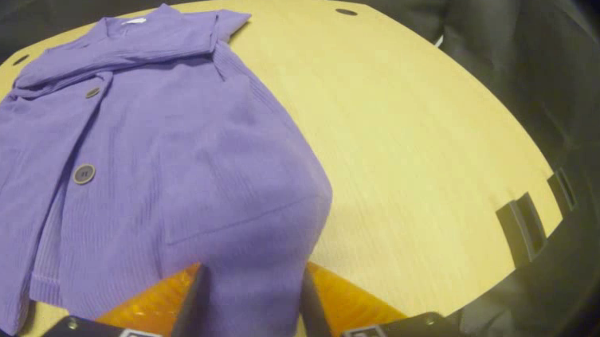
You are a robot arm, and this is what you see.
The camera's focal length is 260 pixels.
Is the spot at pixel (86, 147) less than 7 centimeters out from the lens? no
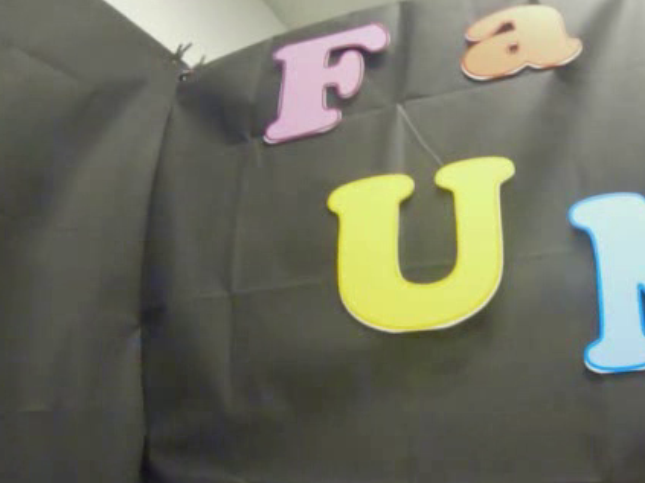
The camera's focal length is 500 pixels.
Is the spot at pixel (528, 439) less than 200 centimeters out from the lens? yes
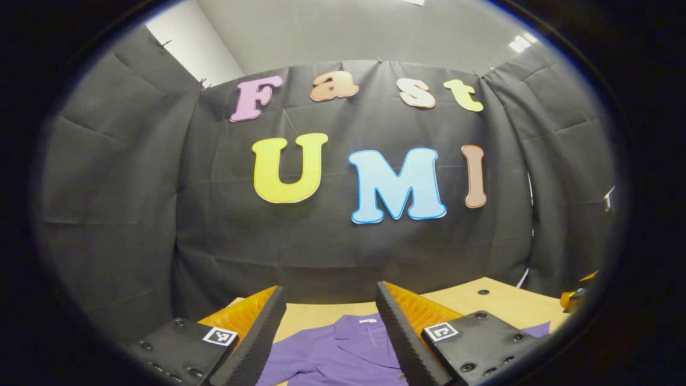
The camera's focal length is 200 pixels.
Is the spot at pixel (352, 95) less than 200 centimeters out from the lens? yes
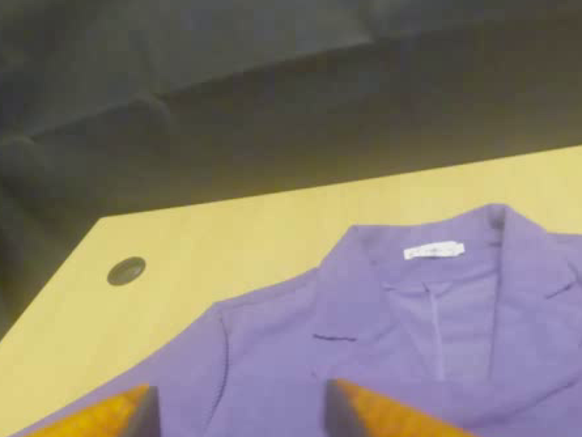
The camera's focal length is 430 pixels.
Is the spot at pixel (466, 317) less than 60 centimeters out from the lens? yes
